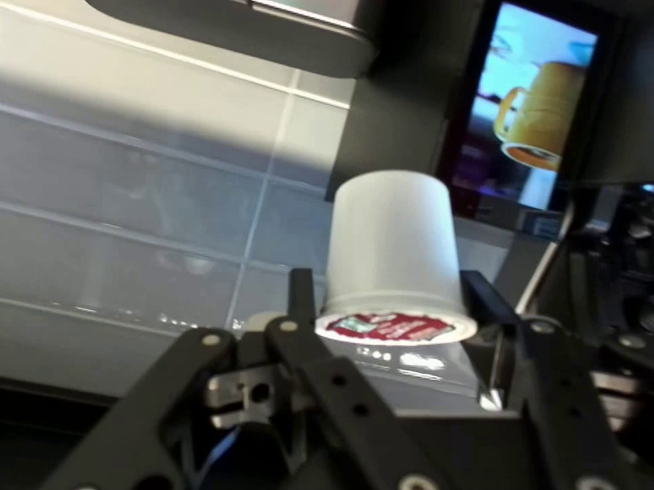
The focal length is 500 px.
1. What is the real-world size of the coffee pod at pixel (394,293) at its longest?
about 5.9 centimetres
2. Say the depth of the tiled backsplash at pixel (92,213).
about 56.7 centimetres
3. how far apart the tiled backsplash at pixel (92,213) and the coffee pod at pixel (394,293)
about 49.6 centimetres
